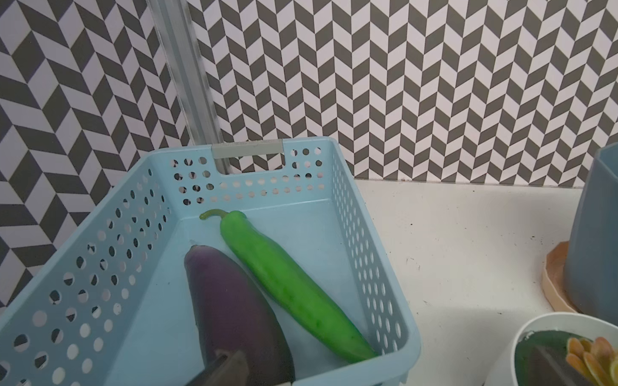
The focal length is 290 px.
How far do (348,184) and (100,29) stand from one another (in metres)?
0.311

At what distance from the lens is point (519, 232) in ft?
1.049

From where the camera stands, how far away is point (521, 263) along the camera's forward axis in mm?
280

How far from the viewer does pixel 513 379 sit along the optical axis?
129 mm

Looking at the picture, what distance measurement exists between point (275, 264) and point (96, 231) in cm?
13.9

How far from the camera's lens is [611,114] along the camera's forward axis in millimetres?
343

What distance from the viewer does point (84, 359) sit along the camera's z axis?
0.776ft

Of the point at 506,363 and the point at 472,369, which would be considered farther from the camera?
the point at 472,369

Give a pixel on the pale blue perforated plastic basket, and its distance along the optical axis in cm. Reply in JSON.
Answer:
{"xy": [373, 278], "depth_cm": 21.2}

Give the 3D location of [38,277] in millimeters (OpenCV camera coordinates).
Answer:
(-162, 49, 213)

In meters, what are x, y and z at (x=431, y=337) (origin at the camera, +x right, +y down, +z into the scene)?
(0.107, 0.118, 0.230)

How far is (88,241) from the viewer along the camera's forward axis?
0.251m

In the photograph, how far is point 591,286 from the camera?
0.195 meters

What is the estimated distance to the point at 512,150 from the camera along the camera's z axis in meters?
0.402

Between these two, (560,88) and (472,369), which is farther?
(560,88)

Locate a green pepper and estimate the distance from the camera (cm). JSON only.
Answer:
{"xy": [291, 287], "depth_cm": 25.5}

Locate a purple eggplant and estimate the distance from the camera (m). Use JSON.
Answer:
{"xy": [233, 308], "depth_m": 0.233}

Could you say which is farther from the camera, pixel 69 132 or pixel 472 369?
pixel 69 132

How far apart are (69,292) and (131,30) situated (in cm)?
30.4

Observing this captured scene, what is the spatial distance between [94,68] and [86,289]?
0.748ft
